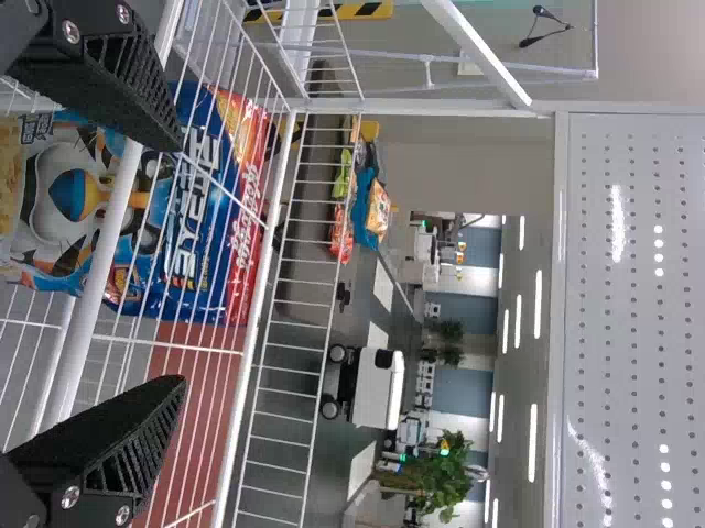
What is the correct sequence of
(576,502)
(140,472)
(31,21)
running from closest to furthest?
(31,21) < (140,472) < (576,502)

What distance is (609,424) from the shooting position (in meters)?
0.41

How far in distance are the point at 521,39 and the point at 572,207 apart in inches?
61.02

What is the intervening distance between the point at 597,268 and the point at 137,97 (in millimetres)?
467

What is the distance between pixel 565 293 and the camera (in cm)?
45.9

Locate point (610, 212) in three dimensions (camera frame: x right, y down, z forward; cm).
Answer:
(27.8, -5.4, 47.3)

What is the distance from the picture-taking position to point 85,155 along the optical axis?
1.496 feet

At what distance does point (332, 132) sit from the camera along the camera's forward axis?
1358 mm

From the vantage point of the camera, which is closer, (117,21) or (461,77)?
(117,21)

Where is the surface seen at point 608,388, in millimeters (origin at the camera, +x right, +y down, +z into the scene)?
(245, 125, 420)

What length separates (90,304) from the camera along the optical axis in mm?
290

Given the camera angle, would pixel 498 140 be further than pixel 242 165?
Yes

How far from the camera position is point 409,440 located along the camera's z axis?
23.957 feet

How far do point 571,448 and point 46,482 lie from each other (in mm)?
437

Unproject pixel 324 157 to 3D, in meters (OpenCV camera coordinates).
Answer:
(-0.099, -0.313, 1.308)

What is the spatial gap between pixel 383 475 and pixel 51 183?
7367 mm

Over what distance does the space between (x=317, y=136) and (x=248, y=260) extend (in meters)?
0.81

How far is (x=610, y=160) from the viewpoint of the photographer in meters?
0.49

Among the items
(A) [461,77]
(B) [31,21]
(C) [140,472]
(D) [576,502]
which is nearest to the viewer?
(B) [31,21]

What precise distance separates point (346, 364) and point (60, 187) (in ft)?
12.60

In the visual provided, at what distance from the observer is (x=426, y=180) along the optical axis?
199.8 cm

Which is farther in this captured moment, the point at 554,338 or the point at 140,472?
the point at 554,338

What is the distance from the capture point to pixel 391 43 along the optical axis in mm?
1887
